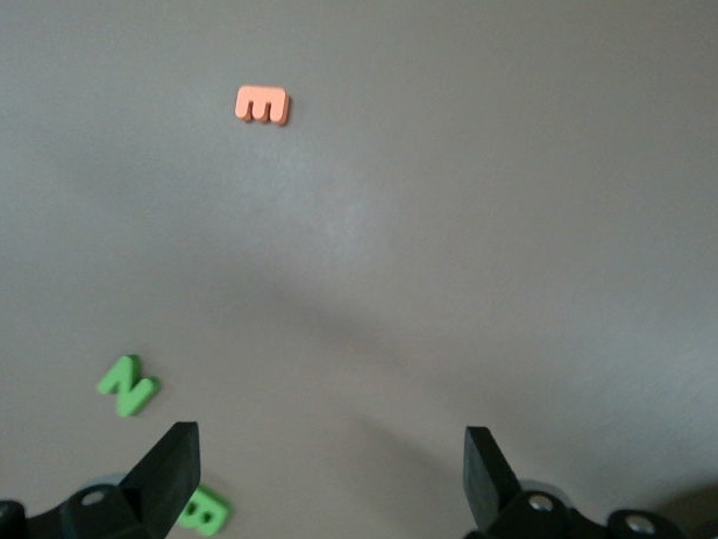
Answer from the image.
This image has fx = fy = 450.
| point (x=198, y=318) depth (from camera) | 0.29 metres |
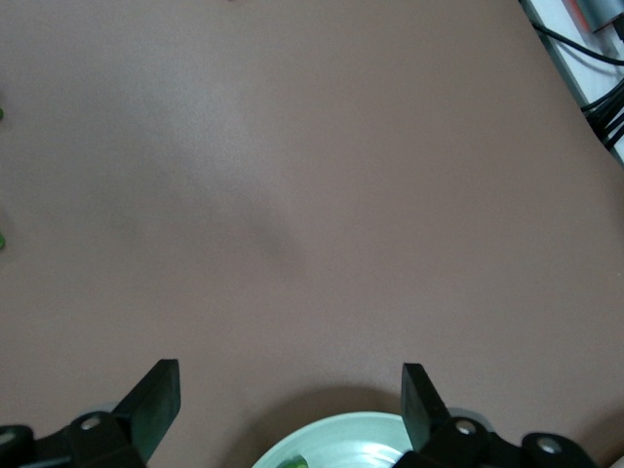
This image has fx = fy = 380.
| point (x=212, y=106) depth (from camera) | 0.28 metres |
